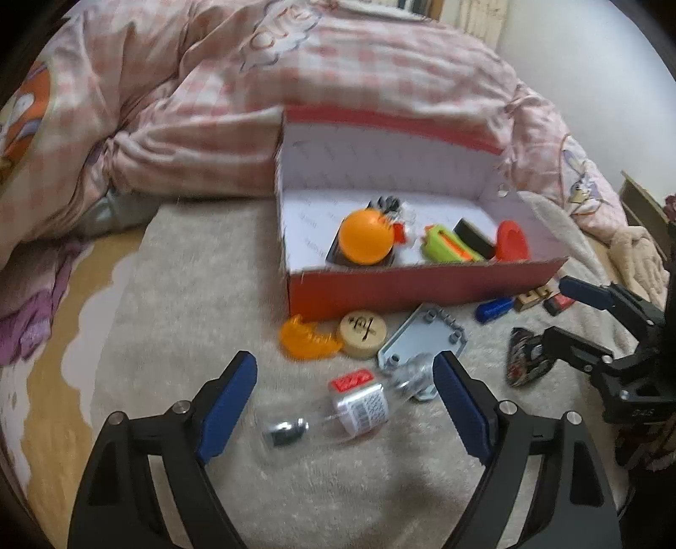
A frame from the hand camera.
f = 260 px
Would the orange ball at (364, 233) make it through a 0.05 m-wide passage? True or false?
true

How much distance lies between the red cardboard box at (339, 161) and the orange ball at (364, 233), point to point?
About 0.12 m.

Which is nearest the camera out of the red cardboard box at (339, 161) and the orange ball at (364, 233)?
That's the orange ball.

